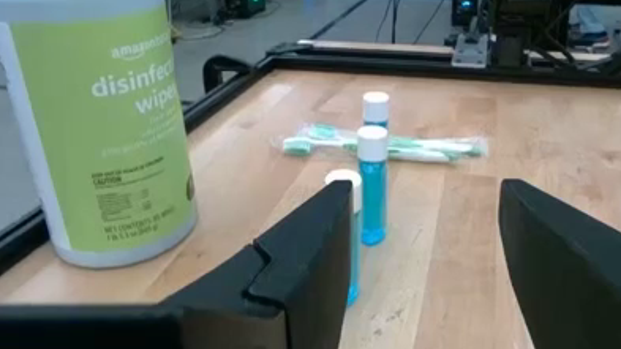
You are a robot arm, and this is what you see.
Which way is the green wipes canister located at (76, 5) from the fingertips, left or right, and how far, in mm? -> My estimate is 195 millimetres left.
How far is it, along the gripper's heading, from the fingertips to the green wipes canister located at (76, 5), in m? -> The green wipes canister located at (76, 5) is 0.216 metres ahead.
